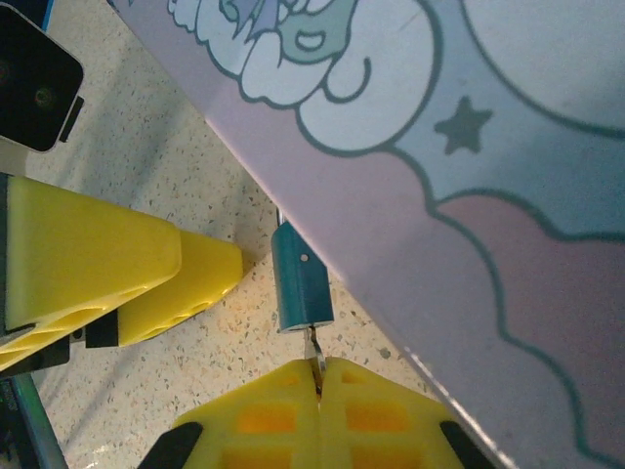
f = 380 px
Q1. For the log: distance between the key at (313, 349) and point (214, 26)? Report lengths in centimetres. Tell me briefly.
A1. 7.1 cm

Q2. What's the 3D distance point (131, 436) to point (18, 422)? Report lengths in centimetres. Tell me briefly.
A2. Roughly 18.6 cm.

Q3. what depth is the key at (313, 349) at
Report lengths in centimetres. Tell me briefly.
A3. Around 9.1 cm.

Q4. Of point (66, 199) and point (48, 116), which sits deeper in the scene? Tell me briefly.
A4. Point (48, 116) is more distant.

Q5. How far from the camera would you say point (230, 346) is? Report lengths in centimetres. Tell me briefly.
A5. Maybe 17.0 cm.

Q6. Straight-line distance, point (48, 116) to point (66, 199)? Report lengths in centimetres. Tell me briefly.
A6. My estimate is 9.3 cm.

